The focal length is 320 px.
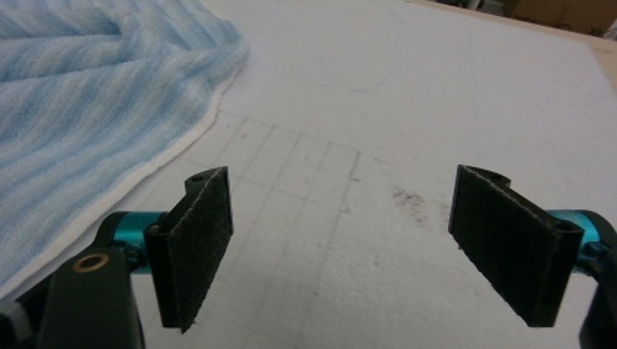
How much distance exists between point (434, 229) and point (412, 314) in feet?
0.160

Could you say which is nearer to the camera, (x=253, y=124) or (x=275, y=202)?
(x=275, y=202)

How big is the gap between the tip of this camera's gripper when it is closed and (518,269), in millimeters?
58

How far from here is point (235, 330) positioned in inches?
5.10

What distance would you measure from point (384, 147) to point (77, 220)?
0.575 ft

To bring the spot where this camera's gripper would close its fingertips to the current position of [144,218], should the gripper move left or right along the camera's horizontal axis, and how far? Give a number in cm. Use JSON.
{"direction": "left", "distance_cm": 4.8}

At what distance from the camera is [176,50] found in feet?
0.837

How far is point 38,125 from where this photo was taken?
18.9 cm

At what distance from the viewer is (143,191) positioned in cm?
16.8

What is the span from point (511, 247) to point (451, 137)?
154 millimetres

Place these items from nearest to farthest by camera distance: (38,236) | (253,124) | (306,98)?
1. (38,236)
2. (253,124)
3. (306,98)

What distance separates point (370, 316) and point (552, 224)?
0.090 m

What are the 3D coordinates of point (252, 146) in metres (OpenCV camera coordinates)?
(-0.034, -0.018, 0.196)

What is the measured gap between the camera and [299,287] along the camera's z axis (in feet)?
0.471

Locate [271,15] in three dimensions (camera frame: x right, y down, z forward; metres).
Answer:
(-0.035, -0.157, 0.309)

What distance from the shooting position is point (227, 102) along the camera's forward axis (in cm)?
22.0

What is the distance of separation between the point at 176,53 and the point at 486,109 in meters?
0.247

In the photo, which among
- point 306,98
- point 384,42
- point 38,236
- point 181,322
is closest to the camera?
point 181,322

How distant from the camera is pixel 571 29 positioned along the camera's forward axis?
1.766 m

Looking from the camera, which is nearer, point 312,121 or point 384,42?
point 312,121

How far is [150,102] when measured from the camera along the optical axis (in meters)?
0.213

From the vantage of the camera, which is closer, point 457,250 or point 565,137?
point 457,250

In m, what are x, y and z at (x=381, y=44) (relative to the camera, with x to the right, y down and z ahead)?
(0.069, -0.121, 0.290)

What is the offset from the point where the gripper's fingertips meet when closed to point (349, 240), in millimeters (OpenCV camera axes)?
(13, 25, 48)

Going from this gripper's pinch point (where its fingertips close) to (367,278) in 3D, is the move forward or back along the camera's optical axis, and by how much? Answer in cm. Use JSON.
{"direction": "forward", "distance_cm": 3.6}

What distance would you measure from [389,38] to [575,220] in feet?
0.866

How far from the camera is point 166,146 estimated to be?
7.44 inches
